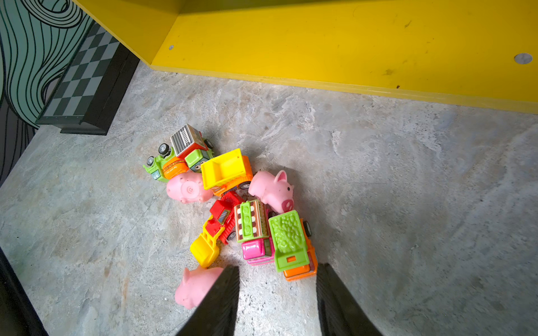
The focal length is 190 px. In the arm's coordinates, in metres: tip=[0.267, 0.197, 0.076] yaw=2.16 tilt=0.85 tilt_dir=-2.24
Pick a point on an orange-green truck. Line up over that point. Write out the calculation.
Orange-green truck: at (291, 244)
Where the gripper would land: (294, 262)
Gap right in the picture ≈ -0.004 m
Gap up in the picture ≈ 0.011 m
Picture right, in the arm's axes = (cos(yaw), sin(yaw)) = (cos(2.16), sin(2.16)) = (-0.556, 0.831)
Picture up, in the arm's axes = (-sin(yaw), cos(yaw)) = (-0.831, -0.556)
Move = gap right × picture right + gap up × picture up = -0.004 × (-0.556, 0.831) + 0.011 × (-0.831, -0.556) = (-0.007, -0.009) m
Goal = tip + move = (0.267, 0.197) + (-0.007, -0.009) = (0.260, 0.188) m
Length of the move = √((-0.007)² + (-0.009)²) = 0.011 m
Lined up already (within 0.02 m)? 0.011 < 0.02, so yes
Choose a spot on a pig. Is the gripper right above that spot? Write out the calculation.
Pig: at (195, 285)
Where the gripper would land: (294, 262)
Gap right in the picture ≈ -0.087 m
Gap up in the picture ≈ -0.021 m
Picture right, in the arm's axes = (cos(yaw), sin(yaw)) = (cos(2.16), sin(2.16)) = (-0.556, 0.831)
Picture up, in the arm's axes = (-sin(yaw), cos(yaw)) = (-0.831, -0.556)
Move = gap right × picture right + gap up × picture up = -0.087 × (-0.556, 0.831) + (-0.021) × (-0.831, -0.556) = (0.066, -0.061) m
Goal = tip + move = (0.267, 0.197) + (0.066, -0.061) = (0.333, 0.136) m
Length of the move = √(0.066² + (-0.061)²) = 0.090 m
Lined up (within 0.02 m)? 0.090 ≥ 0.02, so no
